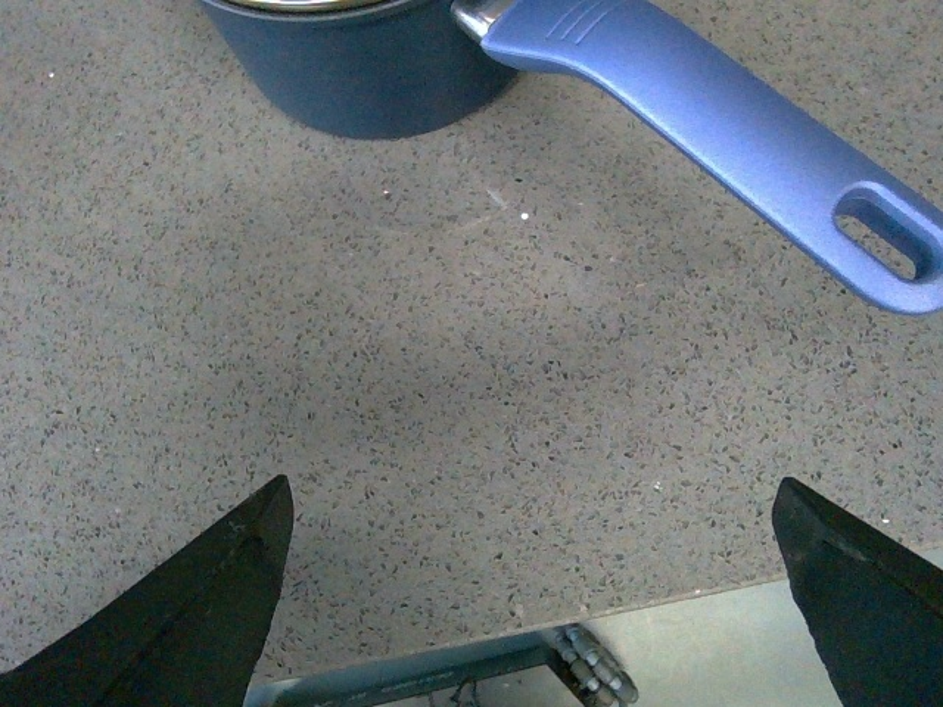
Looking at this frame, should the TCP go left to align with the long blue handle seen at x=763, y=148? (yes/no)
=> no
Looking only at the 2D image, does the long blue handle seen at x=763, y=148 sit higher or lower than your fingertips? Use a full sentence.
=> In the 2D image, the long blue handle seen at x=763, y=148 appears higher than the fingertips.
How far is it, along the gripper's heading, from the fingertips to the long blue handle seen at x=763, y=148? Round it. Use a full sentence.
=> In the pointing direction, the distance still to close between the jaws and the long blue handle seen at x=763, y=148 is 9 cm.
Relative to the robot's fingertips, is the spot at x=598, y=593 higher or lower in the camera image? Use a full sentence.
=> The spot at x=598, y=593 is lower in the camera image.
